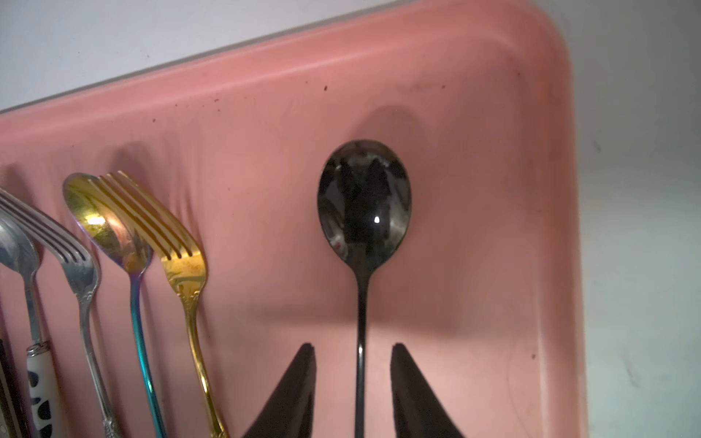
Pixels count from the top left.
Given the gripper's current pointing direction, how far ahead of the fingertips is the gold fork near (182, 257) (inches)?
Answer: Looks like 1.7 in.
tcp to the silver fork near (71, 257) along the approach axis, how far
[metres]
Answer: I'd say 0.059 m.
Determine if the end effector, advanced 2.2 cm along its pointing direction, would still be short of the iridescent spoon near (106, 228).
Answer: Yes.
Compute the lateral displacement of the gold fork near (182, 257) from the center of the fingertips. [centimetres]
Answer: Maybe 9.1 cm left.
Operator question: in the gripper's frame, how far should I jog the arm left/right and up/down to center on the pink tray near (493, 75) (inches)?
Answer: To center the pink tray near (493, 75) on the tool axis, the gripper moves 2.2 in right and 3.6 in up.
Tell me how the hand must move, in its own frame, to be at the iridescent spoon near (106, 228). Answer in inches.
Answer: Move the gripper 5.1 in left, 1.0 in up and 1.9 in forward.
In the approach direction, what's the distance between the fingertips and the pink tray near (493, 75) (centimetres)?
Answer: 5.2 cm forward.
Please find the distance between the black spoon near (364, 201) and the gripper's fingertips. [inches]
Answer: Around 2.2 in, I'd say.
